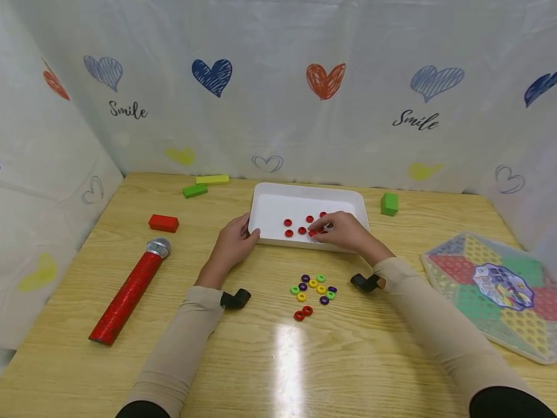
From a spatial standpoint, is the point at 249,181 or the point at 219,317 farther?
the point at 249,181

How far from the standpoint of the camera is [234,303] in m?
0.495

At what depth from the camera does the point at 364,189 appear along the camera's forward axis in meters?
0.796

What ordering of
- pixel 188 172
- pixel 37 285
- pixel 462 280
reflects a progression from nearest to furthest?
pixel 37 285 → pixel 462 280 → pixel 188 172

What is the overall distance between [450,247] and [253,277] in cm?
45.1

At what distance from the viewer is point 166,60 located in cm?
47.4

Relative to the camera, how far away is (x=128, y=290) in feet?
1.549

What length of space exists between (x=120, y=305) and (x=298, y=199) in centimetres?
45.2

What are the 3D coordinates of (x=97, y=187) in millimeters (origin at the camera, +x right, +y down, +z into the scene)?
(-425, -57, 591)

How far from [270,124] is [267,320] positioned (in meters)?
0.448

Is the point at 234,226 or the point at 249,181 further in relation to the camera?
the point at 249,181

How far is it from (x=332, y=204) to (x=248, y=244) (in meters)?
0.272

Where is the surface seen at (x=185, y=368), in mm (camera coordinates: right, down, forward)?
(-139, 264, 389)

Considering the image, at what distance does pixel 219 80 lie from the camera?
0.506 m

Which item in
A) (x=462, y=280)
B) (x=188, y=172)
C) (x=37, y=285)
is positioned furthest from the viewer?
(x=188, y=172)

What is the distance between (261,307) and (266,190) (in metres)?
0.299

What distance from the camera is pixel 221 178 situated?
0.736m

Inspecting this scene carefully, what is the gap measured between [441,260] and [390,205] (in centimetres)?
17.3

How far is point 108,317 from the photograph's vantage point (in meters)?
0.430

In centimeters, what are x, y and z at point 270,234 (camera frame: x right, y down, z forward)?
(-2.0, 6.5, 62.9)

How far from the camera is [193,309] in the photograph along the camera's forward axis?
0.422 m

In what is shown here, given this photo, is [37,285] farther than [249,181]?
No

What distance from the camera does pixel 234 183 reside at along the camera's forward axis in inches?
29.10
